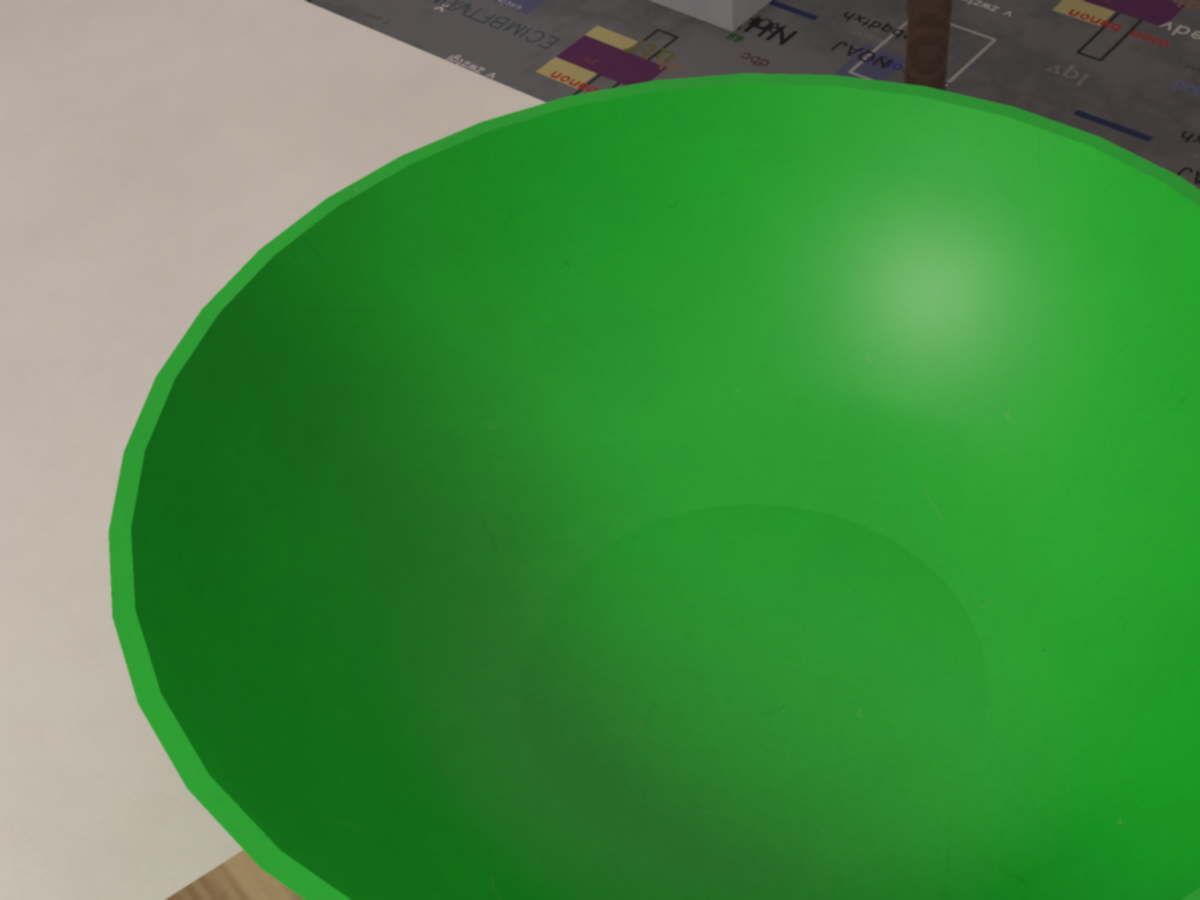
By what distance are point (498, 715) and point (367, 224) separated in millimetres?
81

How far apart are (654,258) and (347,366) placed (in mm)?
58

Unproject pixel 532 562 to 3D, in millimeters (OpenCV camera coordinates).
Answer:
(-11, 19, 308)

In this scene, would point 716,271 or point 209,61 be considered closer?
point 716,271

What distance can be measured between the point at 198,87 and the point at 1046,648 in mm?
237

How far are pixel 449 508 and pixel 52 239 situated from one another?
130 millimetres

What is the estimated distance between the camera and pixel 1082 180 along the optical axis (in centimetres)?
29.7

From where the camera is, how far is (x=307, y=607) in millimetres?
281

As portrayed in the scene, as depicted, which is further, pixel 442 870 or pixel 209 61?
pixel 209 61

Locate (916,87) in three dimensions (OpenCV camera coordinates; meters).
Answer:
(0.052, -0.060, 0.308)

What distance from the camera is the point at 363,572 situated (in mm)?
293

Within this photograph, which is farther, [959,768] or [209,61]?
[209,61]

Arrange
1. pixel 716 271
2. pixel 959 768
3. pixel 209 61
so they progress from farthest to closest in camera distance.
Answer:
pixel 209 61 → pixel 716 271 → pixel 959 768

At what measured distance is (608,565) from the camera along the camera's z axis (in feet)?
1.01

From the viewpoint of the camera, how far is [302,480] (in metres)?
0.29

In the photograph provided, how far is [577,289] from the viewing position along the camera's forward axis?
320 mm

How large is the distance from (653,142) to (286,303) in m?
0.07

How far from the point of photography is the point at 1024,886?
252mm

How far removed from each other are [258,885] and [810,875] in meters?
0.08

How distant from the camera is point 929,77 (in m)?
1.24

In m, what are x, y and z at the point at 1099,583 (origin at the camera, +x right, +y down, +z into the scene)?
(0.077, 0.021, 0.289)

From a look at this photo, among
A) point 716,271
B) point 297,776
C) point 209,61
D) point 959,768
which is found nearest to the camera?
point 297,776

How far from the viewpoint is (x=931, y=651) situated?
0.956 feet
